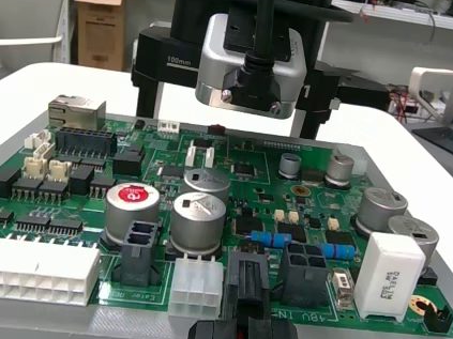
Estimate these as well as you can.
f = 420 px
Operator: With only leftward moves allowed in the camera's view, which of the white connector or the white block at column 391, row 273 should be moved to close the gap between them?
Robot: the white block
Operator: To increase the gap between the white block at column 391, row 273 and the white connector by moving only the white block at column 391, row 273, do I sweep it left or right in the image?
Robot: right
